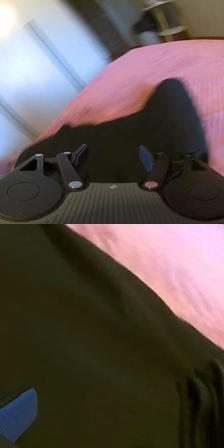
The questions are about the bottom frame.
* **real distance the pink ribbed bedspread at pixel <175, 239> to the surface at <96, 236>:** 0.210 metres
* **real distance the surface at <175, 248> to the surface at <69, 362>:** 0.362 metres
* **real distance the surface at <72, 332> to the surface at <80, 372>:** 0.043 metres
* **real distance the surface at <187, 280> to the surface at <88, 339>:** 0.246 metres
